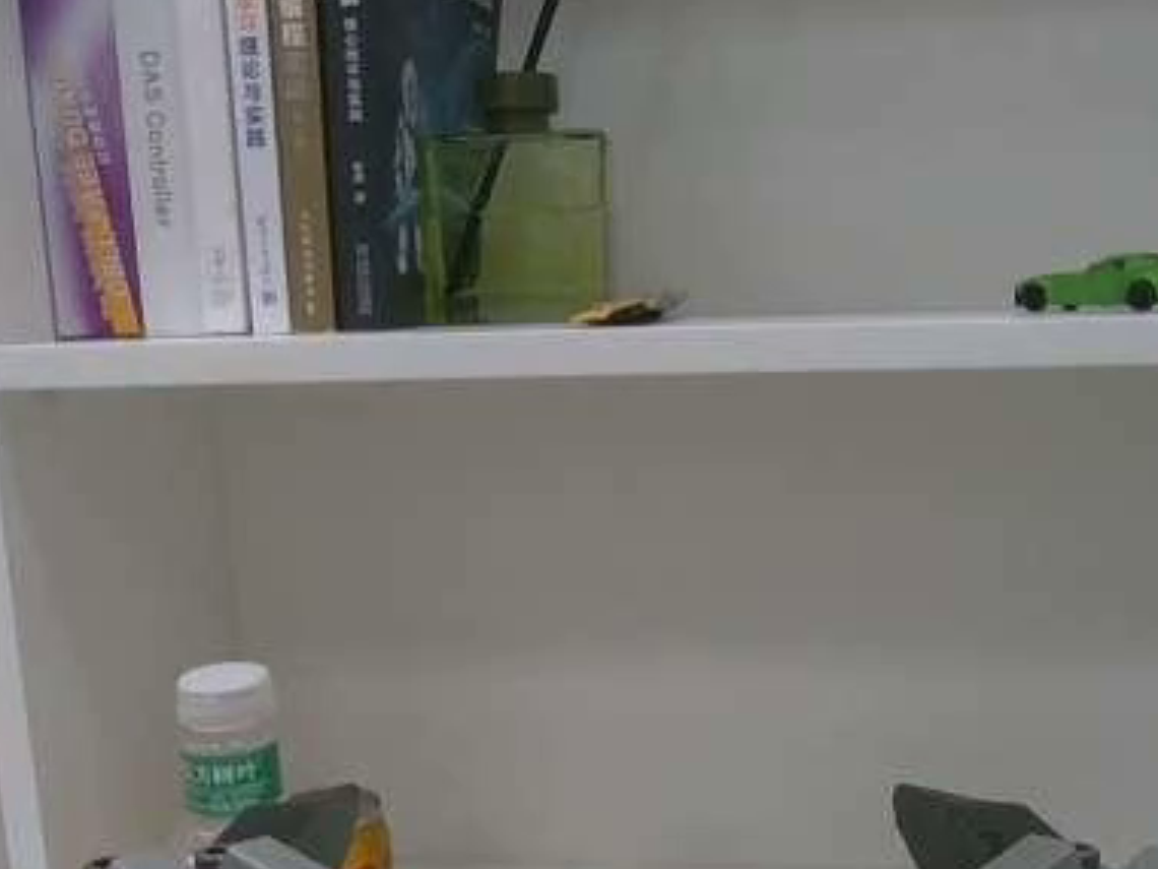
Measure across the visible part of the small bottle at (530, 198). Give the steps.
Actual size ~ 8.8 cm
Edge pixels: (425, 198), (607, 198)
Size in the image = 607 - 425 = 182 px
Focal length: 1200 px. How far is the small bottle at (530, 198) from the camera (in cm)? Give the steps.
Distance from the camera = focal length * actual size / size in the image = 1200 * 8.8 / 182 = 58.0 cm
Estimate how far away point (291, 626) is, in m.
0.763
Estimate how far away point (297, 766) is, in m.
0.780
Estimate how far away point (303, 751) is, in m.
0.778
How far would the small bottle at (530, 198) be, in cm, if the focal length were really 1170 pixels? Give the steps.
Distance from the camera = focal length * actual size / size in the image = 1170 * 8.8 / 182 = 56.6 cm
